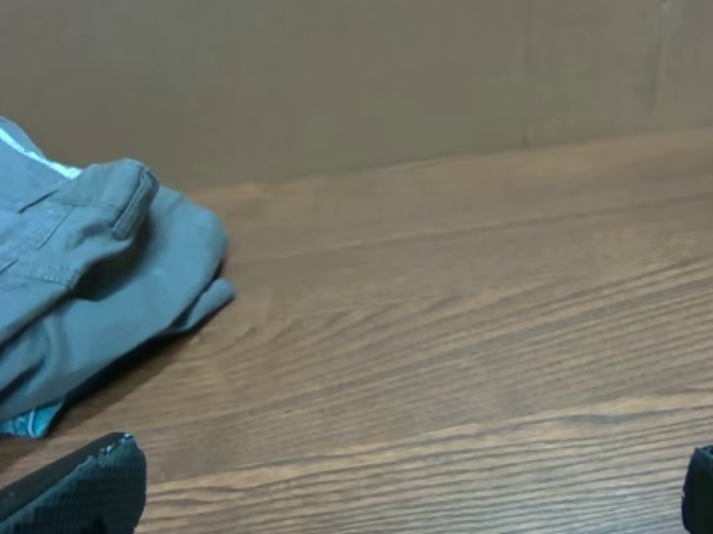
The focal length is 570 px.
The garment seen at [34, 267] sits 0.303 m from the gripper's fingertips.
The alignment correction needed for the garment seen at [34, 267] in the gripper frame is 0.212 m to the left and 0.065 m down.
